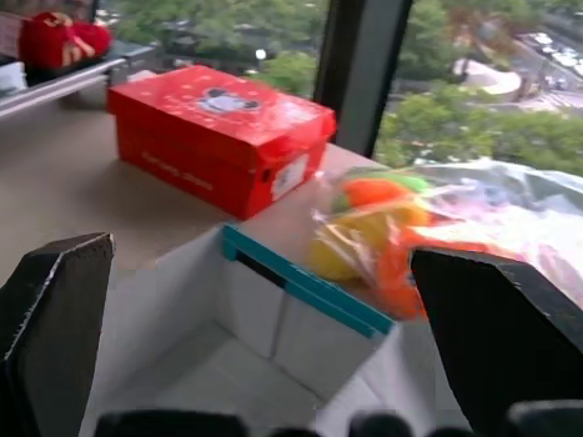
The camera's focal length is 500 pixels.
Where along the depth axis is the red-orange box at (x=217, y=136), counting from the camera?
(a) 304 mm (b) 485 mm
b
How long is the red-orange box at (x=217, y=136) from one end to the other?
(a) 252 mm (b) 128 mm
a
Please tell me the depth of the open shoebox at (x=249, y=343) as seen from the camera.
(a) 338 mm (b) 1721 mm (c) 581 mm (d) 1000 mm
a
